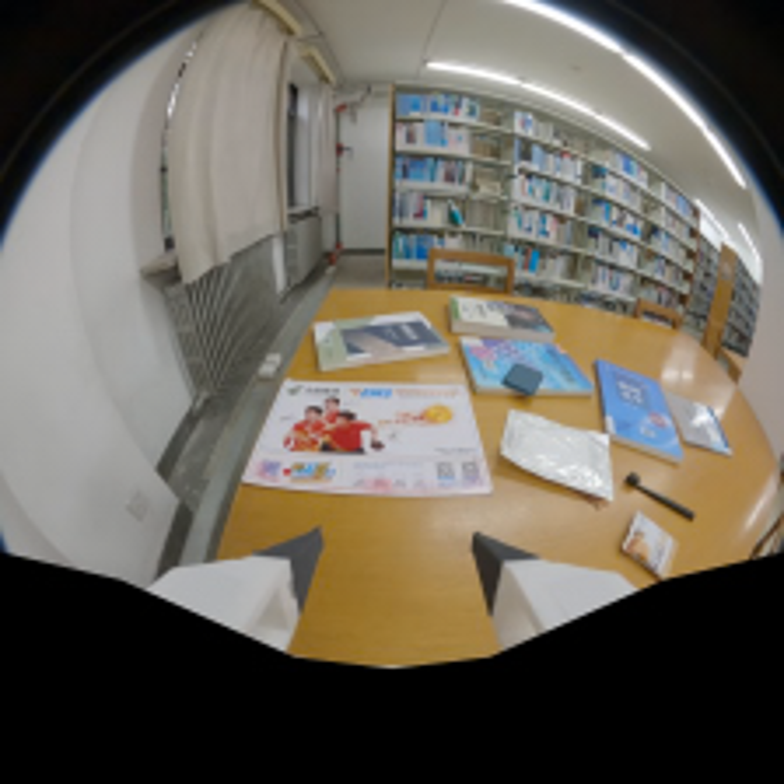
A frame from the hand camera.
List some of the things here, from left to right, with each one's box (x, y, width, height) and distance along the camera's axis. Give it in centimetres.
- white radiator: [144, 238, 136, 158], 146.6 cm
- white poster: [242, 382, 252, 115], 42.6 cm
- white radiator: [284, 210, 38, 77], 292.6 cm
- blue book: [410, 158, 20, 24], 183.1 cm
- wooden chair: [427, 248, 87, 46], 113.2 cm
- blue book: [462, 340, 133, 56], 56.9 cm
- silver packet: [500, 410, 112, 90], 37.9 cm
- blue book: [595, 360, 87, 102], 46.8 cm

